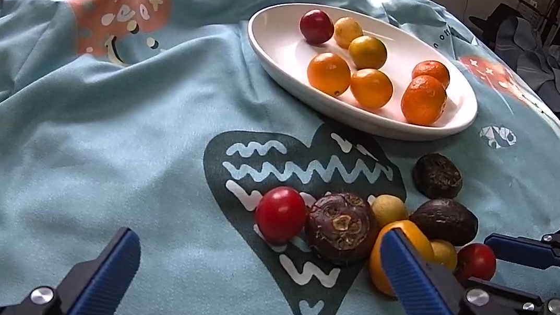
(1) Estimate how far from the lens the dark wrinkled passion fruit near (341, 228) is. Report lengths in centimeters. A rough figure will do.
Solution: 17
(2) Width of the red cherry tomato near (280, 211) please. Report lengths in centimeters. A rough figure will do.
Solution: 3
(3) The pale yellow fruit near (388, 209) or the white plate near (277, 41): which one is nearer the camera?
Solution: pale yellow fruit
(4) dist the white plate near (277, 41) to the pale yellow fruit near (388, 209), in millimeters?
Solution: 226
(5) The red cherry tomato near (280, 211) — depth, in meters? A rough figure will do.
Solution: 0.17
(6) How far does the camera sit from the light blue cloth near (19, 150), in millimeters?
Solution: 180
